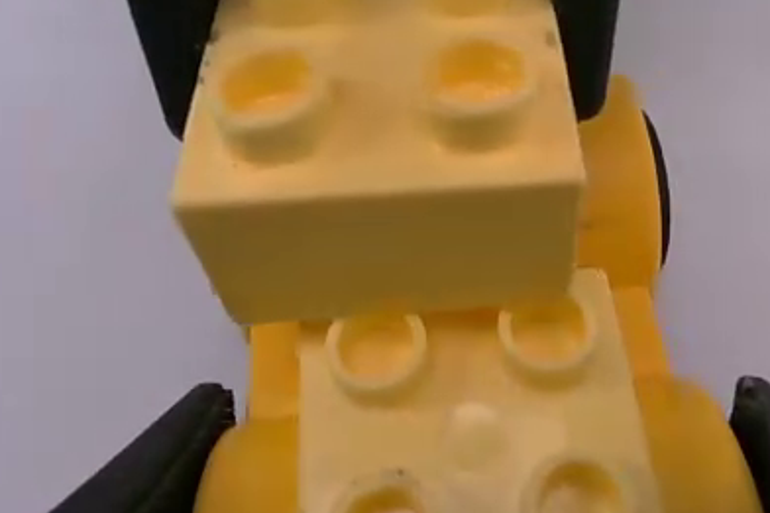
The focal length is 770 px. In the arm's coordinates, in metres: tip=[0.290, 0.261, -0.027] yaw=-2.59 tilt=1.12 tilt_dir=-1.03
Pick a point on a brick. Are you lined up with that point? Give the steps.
Brick: at (382, 242)
Spot straight below the gripper: (481, 429)
Error right in the picture ≈ -0.010 m
Error up in the picture ≈ 0.004 m
Picture right, in the arm's axes = (cos(yaw), sin(yaw)) = (cos(-2.59), sin(-2.59)) = (-0.852, -0.524)
Picture up, in the arm's axes = (-sin(yaw), cos(yaw)) = (0.524, -0.852)
Move = error right × picture right + error up × picture up = -0.010 × (-0.852, -0.524) + 0.004 × (0.524, -0.852) = (0.011, 0.002) m
Goal = tip + move = (0.290, 0.261) + (0.011, 0.002) = (0.301, 0.263) m
Distance to move = √(0.011² + 0.002²) = 0.011 m
Lined up (within 0.02 m)? 0.011 < 0.02, so yes
